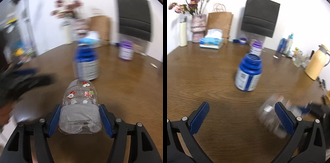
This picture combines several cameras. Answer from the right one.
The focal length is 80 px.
Query: Find out if the open blue bottle at (248,74) is farther than 0.3 meters from the camera
(A) Yes
(B) No
Result: (B) No
Query: I want the one farther from the camera, the wooden table at (192,80) or the purple jar at (256,49).
(A) the wooden table
(B) the purple jar
Result: (B) the purple jar
Query: Compared with the point at (202,114), is the point at (210,113) farther from the camera?
(A) No
(B) Yes
Result: (B) Yes
Query: Tell me the distance from the camera to the point at (280,34).
(A) 0.399 meters
(B) 1.002 meters
(C) 0.633 meters
(D) 0.252 meters
Result: (C) 0.633 meters
